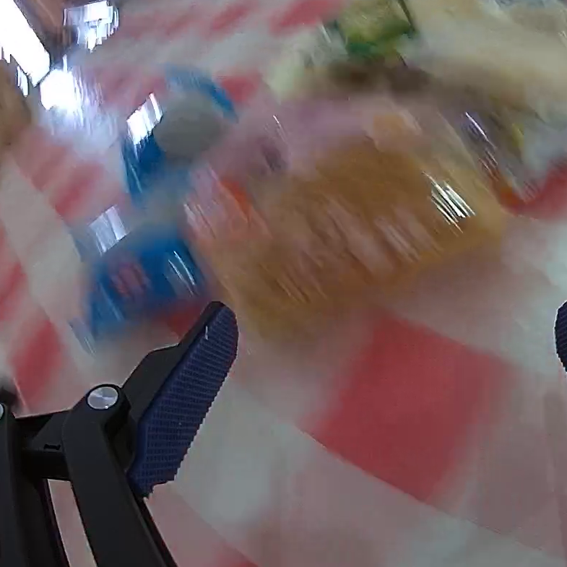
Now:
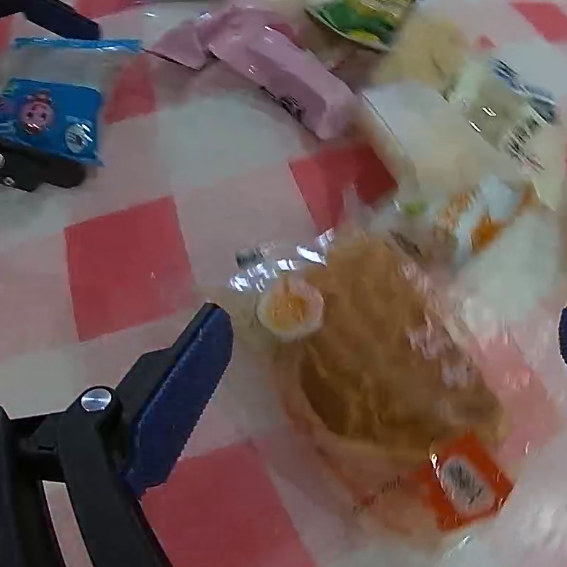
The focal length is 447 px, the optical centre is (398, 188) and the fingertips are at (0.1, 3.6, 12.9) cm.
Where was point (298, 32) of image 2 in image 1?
[329, 94]
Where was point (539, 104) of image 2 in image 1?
out of view
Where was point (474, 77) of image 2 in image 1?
[501, 13]
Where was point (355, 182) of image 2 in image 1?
[493, 144]
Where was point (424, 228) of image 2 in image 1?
out of view
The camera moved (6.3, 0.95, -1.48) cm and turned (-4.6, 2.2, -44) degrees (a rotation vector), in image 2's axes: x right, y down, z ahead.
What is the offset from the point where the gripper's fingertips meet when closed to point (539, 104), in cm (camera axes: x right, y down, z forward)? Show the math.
In image 1: out of view, so can't triangulate
Estimated depth ≈ 24.1 cm
Right of the camera ≈ 8.0 cm
Down from the camera ≈ -4.8 cm
Offset = (right, down, depth) - fingertips = (8.0, -4.8, 24.1) - (0.1, 3.6, 12.9) = (7.9, -8.4, 11.2) cm
Is that point where the fingertips would close? no
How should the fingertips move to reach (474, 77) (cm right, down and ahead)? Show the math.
In image 1: (501, 13)
Lens distortion: too large to triangulate
Estimated depth ≈ 23.5 cm
Right of the camera ≈ 4.1 cm
Down from the camera ≈ -6.0 cm
Offset = (right, down, depth) - fingertips = (4.1, -6.0, 23.5) - (0.1, 3.6, 12.9) = (4.0, -9.6, 10.6) cm
Is that point where the fingertips would close? no
